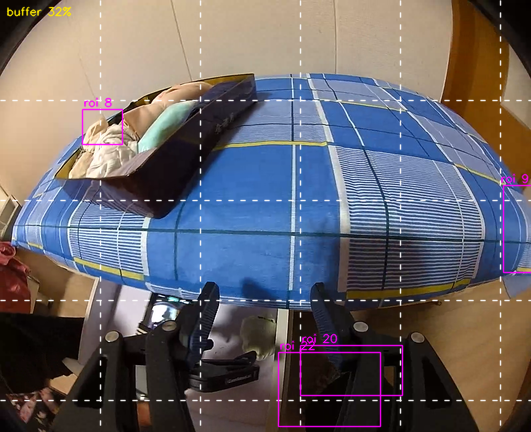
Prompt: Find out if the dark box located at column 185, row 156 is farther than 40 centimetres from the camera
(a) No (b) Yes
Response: (a) No

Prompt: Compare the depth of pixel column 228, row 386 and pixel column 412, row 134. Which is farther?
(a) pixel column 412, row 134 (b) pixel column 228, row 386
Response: (a) pixel column 412, row 134

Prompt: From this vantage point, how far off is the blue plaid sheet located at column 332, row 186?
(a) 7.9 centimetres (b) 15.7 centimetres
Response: (b) 15.7 centimetres

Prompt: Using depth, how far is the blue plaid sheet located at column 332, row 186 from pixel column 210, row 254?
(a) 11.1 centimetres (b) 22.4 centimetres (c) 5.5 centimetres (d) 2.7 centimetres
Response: (a) 11.1 centimetres

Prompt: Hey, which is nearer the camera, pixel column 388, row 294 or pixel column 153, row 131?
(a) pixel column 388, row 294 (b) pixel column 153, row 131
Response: (a) pixel column 388, row 294

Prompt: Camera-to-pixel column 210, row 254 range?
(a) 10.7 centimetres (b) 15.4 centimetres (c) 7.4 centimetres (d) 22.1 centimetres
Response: (b) 15.4 centimetres

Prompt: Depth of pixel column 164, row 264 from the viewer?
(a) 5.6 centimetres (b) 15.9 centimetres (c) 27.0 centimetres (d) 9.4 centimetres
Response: (b) 15.9 centimetres

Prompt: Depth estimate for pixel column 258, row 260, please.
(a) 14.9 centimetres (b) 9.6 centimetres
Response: (a) 14.9 centimetres

